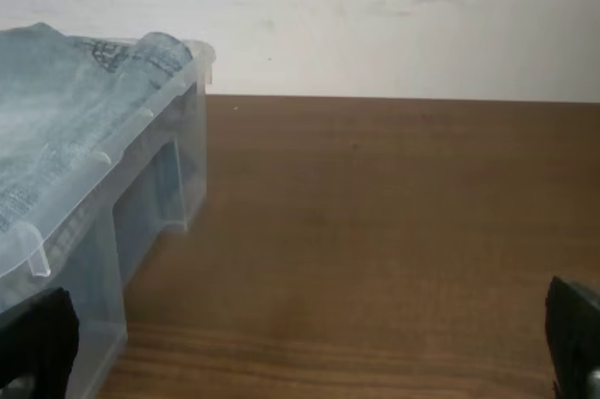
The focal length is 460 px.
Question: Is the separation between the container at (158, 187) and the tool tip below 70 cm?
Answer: Yes.

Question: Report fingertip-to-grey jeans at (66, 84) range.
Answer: 30.3 cm.

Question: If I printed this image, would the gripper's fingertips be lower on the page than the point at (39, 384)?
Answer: No.

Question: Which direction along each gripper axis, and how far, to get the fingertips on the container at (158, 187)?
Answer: Left: 10.4 cm, down: 10.3 cm, forward: 23.1 cm.

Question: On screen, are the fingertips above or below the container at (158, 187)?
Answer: Below.

